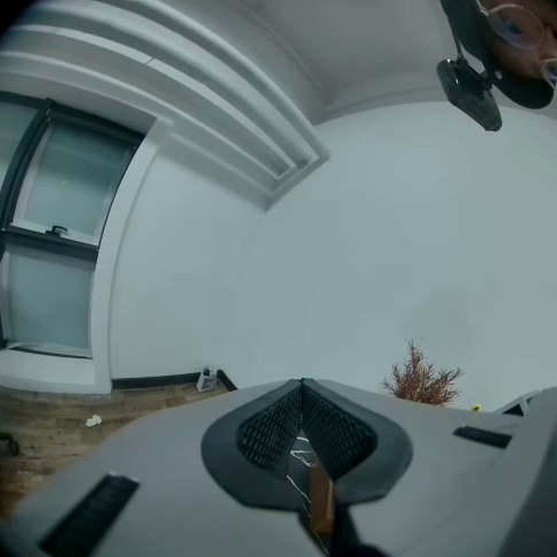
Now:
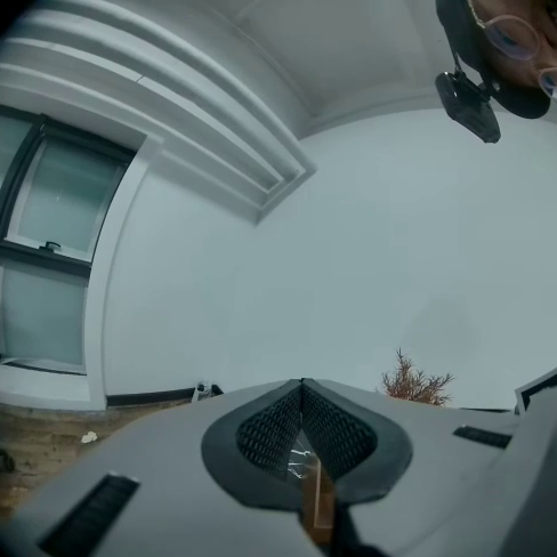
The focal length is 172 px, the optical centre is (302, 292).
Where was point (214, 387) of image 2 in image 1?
[219, 372]
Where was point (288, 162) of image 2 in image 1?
[300, 148]
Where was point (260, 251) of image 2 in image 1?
[270, 238]
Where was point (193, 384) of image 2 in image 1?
[199, 368]
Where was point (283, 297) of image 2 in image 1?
[292, 285]
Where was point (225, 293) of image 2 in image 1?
[233, 280]
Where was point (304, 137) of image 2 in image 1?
[317, 123]
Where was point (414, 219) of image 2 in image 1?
[430, 211]
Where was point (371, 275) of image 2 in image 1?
[383, 266]
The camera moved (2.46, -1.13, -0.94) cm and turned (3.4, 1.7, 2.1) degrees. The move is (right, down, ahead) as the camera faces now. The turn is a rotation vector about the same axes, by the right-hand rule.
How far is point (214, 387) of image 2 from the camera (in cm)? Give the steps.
Same point in image 1: (219, 372)
Lens distortion: too large to triangulate
Estimated depth ≈ 136.7 cm
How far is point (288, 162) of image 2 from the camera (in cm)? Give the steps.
Same point in image 1: (300, 148)
Lens distortion: too large to triangulate
Estimated depth ≈ 110.9 cm
